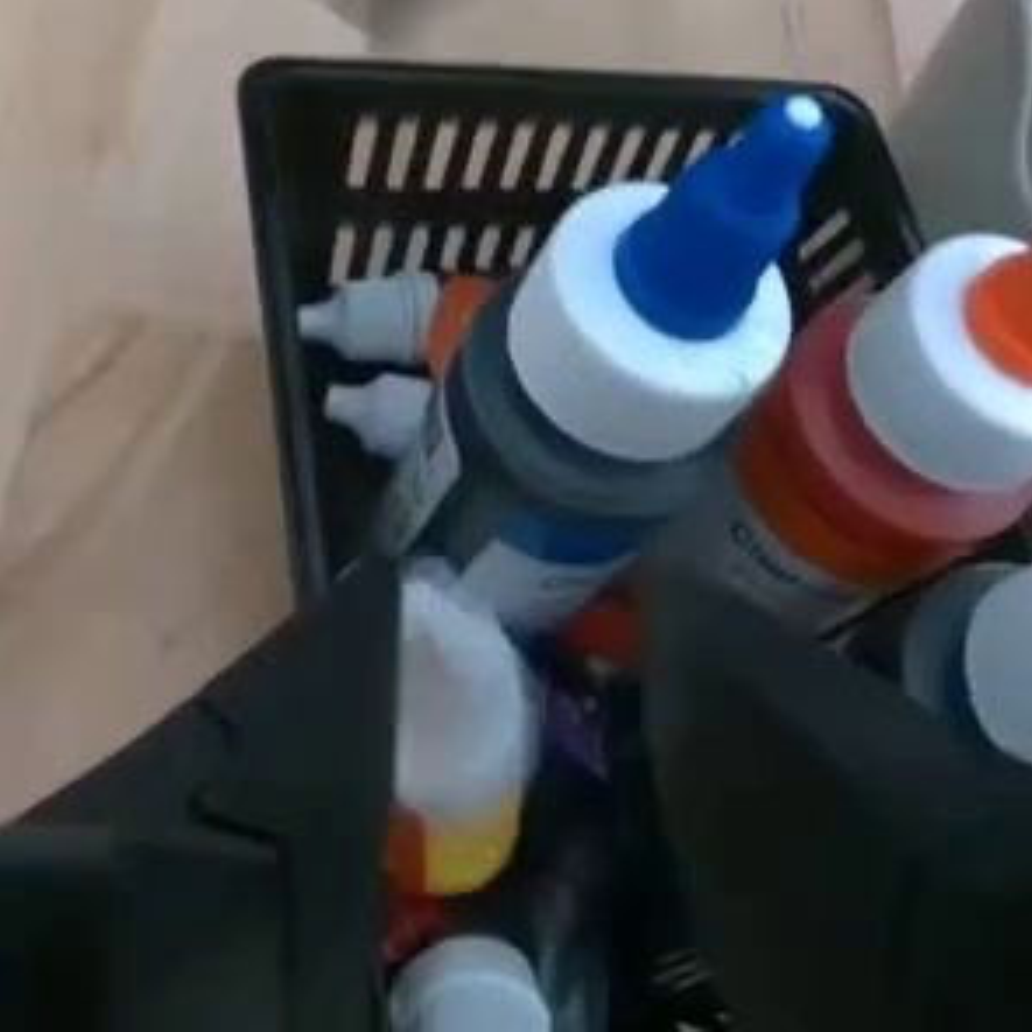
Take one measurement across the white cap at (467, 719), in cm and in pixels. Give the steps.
Physical span: about 2.6 cm
Opposite edges: (464, 821), (471, 608)
Span in the image = sqrt((471 - 464)^2 + (821 - 608)^2) = 213 px
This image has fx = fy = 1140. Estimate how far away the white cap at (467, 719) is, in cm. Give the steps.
Depth = focal length * physical span / span in the image = 1140 * 2.6 / 213 = 13.9 cm
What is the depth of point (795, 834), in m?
0.070
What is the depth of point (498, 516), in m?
0.134
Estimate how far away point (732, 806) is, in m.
0.081
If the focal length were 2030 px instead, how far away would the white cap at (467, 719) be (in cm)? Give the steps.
Depth = focal length * physical span / span in the image = 2030 * 2.6 / 213 = 24.8 cm
